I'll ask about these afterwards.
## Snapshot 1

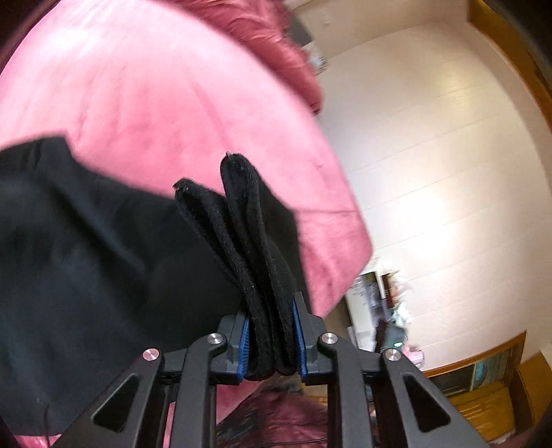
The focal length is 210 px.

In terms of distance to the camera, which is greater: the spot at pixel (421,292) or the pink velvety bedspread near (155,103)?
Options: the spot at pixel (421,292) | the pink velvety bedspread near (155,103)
the spot at pixel (421,292)
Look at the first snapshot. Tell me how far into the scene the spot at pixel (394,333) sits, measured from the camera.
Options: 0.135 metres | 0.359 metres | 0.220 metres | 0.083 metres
0.220 metres
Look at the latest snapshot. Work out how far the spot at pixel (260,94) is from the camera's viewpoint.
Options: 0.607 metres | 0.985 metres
0.607 metres
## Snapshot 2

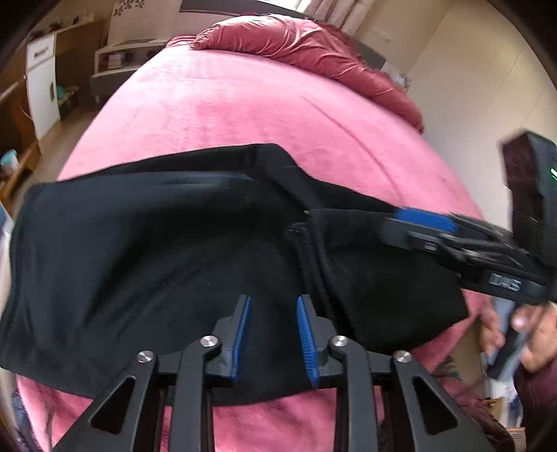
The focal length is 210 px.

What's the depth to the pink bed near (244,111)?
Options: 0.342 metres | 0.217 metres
0.342 metres
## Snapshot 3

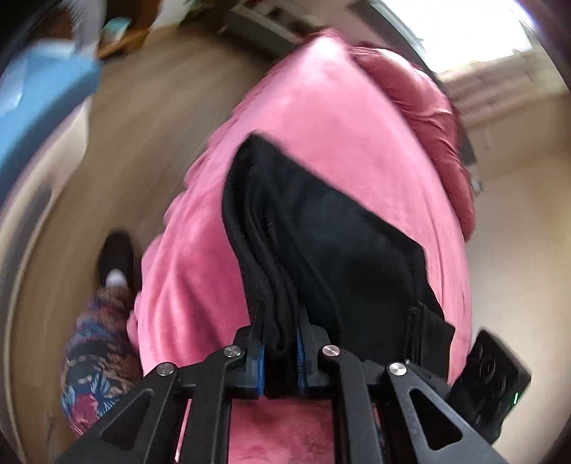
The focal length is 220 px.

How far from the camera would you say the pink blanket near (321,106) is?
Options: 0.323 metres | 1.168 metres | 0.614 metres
0.323 metres
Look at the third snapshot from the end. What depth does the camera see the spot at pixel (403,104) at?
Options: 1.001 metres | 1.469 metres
1.469 metres
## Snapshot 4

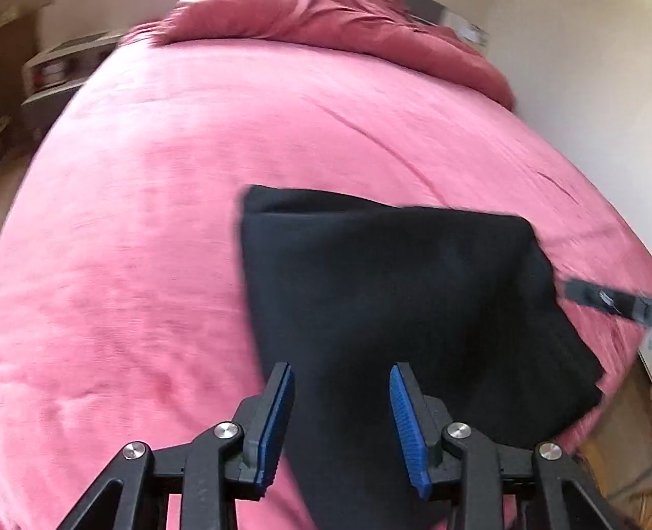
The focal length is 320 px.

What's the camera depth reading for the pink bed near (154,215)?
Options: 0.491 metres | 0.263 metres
0.263 metres
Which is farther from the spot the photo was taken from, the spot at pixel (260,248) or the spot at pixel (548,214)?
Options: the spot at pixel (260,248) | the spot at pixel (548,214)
the spot at pixel (548,214)
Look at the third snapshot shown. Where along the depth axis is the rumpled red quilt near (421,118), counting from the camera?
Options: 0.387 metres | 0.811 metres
0.811 metres
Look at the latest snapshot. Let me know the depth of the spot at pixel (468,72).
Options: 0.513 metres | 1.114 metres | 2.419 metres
1.114 metres
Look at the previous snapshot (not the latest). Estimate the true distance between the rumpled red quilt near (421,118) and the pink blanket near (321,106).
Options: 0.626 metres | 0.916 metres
0.916 metres
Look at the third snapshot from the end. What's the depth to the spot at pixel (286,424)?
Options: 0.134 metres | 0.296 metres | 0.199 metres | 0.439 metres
0.134 metres
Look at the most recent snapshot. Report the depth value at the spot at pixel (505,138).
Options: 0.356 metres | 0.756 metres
0.756 metres
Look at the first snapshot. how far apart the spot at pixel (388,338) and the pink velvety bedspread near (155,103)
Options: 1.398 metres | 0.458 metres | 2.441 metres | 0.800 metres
0.458 metres
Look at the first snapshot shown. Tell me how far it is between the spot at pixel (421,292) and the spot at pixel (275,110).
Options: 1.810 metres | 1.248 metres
1.810 metres
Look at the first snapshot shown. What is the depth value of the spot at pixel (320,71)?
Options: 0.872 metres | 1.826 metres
1.826 metres
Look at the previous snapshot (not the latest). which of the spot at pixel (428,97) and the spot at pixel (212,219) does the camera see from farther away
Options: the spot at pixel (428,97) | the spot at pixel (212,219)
the spot at pixel (428,97)
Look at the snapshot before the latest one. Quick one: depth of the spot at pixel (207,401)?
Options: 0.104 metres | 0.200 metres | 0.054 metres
0.054 metres
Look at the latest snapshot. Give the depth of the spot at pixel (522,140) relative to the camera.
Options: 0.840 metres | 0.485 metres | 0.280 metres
0.840 metres
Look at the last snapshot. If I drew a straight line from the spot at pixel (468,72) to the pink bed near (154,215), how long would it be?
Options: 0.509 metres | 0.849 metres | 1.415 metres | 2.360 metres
1.415 metres
